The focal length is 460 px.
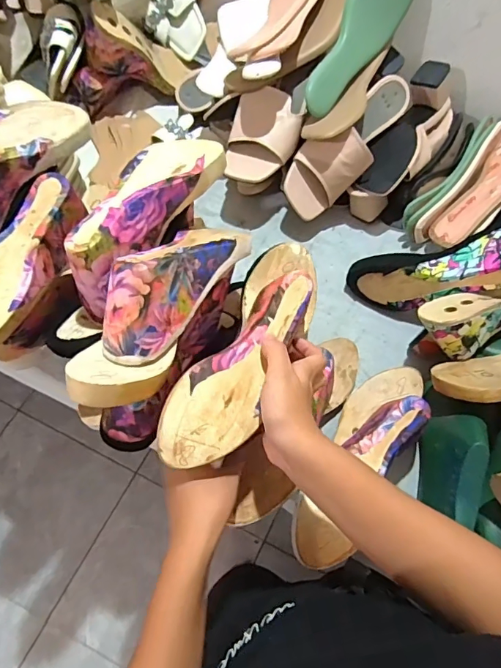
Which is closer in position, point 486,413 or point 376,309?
point 486,413

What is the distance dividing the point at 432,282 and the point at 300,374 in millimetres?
305

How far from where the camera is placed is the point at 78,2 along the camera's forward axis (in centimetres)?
73.5

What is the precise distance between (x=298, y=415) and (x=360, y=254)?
1.412 feet

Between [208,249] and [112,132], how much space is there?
47.0cm

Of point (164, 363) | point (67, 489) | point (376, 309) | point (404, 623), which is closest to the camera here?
point (404, 623)

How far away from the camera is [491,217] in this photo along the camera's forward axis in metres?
0.651

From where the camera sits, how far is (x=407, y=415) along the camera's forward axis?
0.491 m

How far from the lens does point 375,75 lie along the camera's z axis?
695 millimetres

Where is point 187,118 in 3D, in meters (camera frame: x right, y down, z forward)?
(-0.106, -0.367, 0.799)

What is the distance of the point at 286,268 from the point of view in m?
0.530

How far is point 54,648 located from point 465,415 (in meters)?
1.170

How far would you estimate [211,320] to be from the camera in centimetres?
51.3

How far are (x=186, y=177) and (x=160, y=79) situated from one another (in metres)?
0.460

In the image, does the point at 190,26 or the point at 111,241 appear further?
the point at 190,26

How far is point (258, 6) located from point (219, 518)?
2.470 feet

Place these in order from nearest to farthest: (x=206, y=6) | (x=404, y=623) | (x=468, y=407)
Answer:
(x=404, y=623) < (x=468, y=407) < (x=206, y=6)

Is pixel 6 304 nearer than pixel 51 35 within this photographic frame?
Yes

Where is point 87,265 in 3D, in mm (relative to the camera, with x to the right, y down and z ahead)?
(-150, -63, 435)

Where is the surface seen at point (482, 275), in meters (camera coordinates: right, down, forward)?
(0.294, -0.074, 0.566)

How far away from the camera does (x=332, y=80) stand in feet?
2.117

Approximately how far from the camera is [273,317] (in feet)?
1.371

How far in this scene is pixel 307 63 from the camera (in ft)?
2.195
